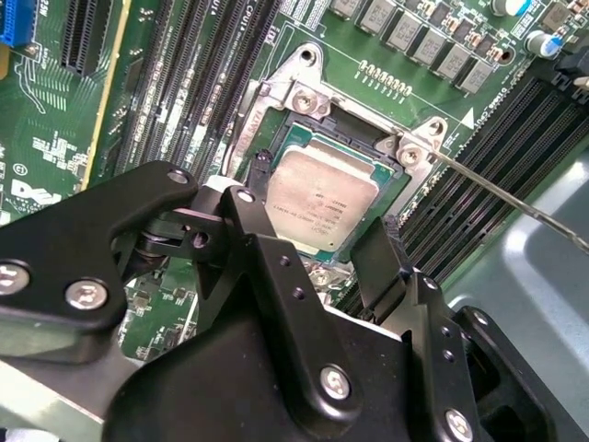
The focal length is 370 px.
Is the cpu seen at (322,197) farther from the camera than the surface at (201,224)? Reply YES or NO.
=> YES.
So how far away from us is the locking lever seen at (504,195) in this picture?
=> About 4.2 inches.
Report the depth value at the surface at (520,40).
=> About 4.9 inches.
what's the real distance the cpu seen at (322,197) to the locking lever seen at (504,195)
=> About 2.5 inches.
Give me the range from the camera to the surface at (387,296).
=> About 4.9 inches.
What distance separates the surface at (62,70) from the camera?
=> About 4.9 inches.
